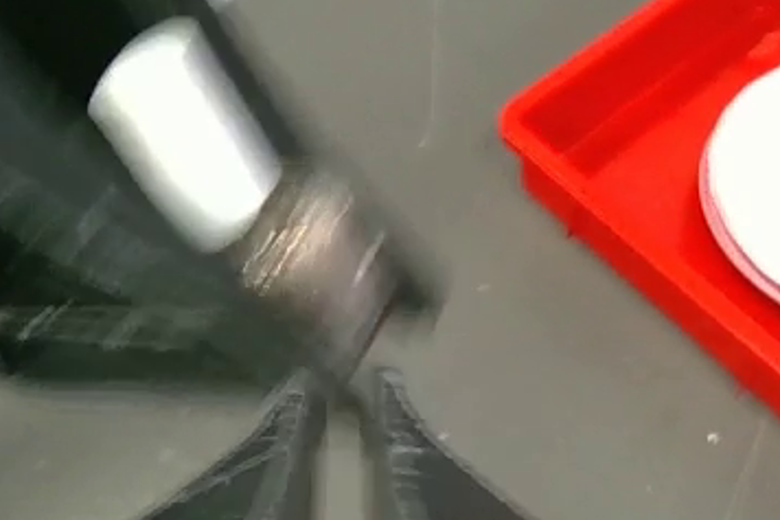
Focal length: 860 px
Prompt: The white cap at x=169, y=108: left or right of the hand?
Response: left

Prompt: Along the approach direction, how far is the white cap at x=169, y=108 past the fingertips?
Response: 0.031 meters

